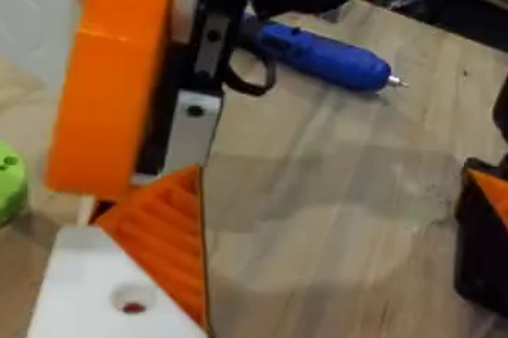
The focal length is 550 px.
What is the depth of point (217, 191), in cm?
44.3
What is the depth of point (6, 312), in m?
0.32
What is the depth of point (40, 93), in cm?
49.4
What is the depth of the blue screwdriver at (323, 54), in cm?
59.1
